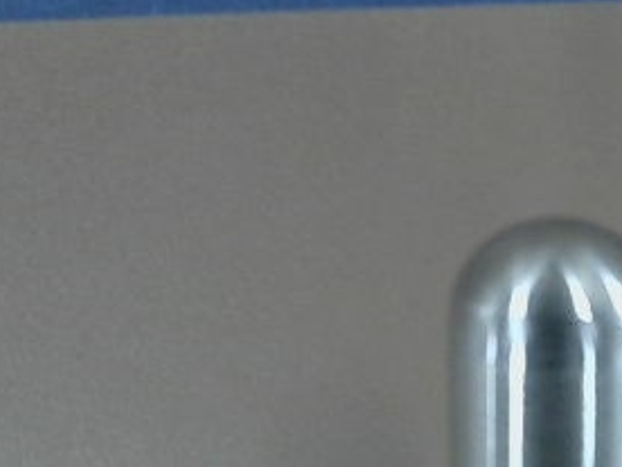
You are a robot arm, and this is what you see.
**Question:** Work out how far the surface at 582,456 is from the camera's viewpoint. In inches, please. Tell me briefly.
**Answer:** Along the camera's viewing axis, the surface at 582,456 is 6.0 in out.

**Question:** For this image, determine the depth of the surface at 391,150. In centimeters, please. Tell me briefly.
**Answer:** The surface at 391,150 lies at roughly 18.7 cm from the camera.

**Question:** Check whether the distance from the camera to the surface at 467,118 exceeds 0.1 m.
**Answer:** Yes.

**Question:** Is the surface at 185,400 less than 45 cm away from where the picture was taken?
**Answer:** Yes.

